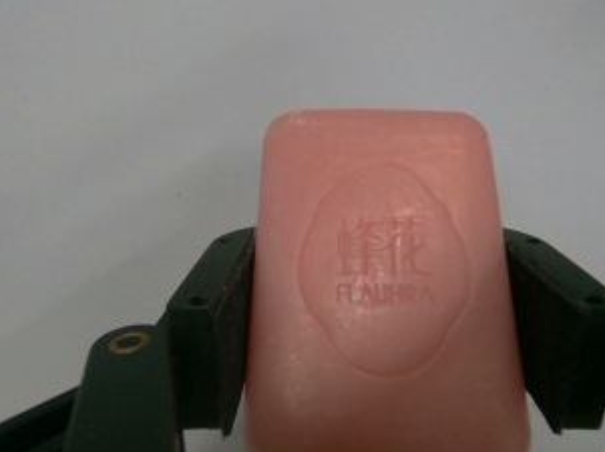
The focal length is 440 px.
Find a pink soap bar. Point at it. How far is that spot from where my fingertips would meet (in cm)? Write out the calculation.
Where the fingertips would meet: at (365, 264), depth: about 11.4 cm
Pink soap bar: at (384, 392), depth: about 7.1 cm
Forward = object depth - fingertip depth = 7.1 - 11.4 = -4.3 cm
Right of the fingertips: about 0.0 cm
Down from the fingertips: about 1.8 cm
Distance = sqrt(forward^2 + right^2 + down^2) = sqrt((-4.3)^2 + 0.0^2 + 1.8^2) = 4.7 cm
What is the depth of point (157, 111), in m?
0.153
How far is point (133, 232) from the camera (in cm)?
13.7
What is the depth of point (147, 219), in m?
0.138
